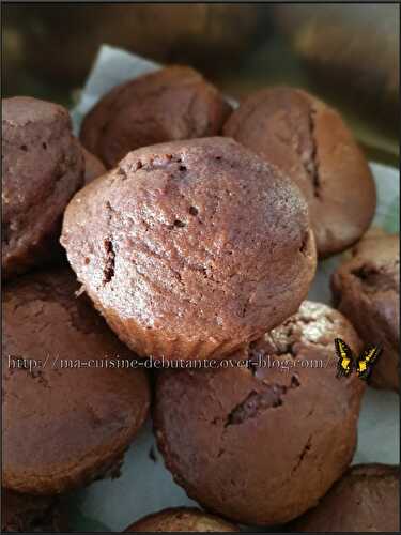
[request] To grasp the dark brown muffin located at x=190, y=248, what opening width is needed? Use centimetres. Just the number.
[reply] 7.3
[request] From this vantage point, how far off is the dark brown muffin located at x=190, y=248? Use centimetres. Just the number.
[reply] 22.7
